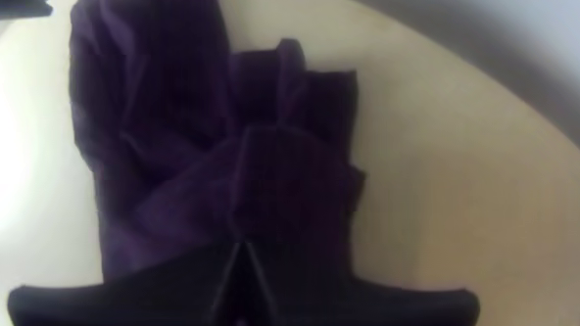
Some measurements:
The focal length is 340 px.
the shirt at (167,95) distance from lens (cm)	27.4
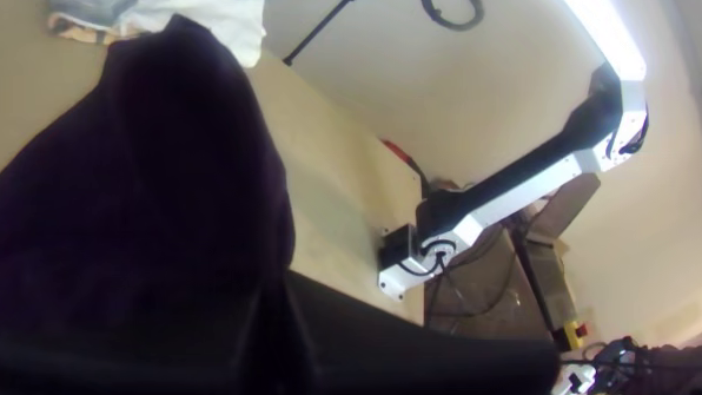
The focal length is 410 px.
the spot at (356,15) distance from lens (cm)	119.9
